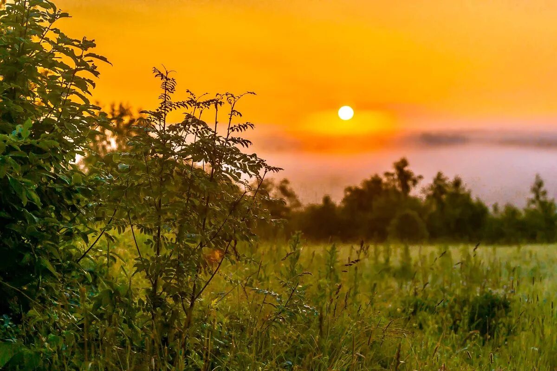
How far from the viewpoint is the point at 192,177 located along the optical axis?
3.13m

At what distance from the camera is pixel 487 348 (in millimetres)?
5074

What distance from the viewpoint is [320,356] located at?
3568mm

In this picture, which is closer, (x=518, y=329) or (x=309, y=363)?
(x=309, y=363)

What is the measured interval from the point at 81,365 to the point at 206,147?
1542mm

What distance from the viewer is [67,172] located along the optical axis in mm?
3533

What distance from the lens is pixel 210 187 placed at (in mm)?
3076

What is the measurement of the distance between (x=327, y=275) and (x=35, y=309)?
10.6 feet

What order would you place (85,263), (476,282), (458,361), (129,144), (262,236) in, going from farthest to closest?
(262,236), (476,282), (85,263), (458,361), (129,144)

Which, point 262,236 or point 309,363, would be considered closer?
point 309,363

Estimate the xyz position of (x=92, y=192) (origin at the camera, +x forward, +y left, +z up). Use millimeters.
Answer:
(3523, 1308, -51)

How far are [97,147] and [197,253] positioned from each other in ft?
22.2

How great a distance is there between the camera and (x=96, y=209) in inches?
139

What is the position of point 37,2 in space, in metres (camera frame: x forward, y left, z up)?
(3.41, 1.64, 1.25)

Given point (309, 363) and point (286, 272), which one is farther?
point (286, 272)

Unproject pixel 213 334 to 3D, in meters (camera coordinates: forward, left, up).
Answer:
(3.57, 0.47, -1.06)

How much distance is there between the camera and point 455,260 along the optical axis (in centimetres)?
839

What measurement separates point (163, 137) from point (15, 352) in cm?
150

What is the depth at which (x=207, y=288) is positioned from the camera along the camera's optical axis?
547 centimetres

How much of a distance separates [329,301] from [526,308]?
263cm

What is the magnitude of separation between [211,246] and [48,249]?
3.48ft

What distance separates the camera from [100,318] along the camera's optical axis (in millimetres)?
3398

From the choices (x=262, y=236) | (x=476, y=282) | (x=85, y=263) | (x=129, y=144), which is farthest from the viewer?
(x=262, y=236)
